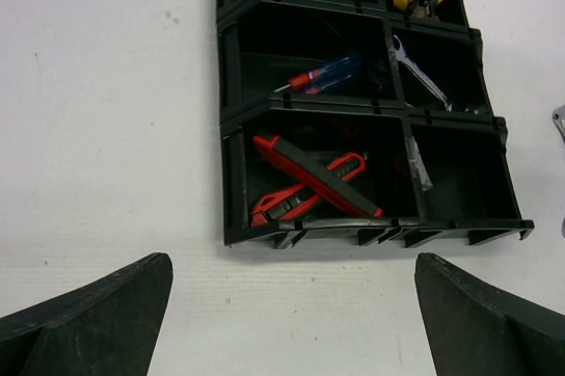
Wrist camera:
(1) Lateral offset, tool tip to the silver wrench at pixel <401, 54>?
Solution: right 0.111 meters
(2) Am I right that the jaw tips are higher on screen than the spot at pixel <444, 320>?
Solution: yes
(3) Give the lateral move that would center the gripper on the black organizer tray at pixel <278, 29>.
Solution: left 0.025 meters
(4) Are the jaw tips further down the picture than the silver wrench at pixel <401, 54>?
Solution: yes
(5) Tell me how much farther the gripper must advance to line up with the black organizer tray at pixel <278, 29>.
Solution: 0.340 meters
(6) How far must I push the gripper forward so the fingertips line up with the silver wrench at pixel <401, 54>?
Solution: 0.346 meters
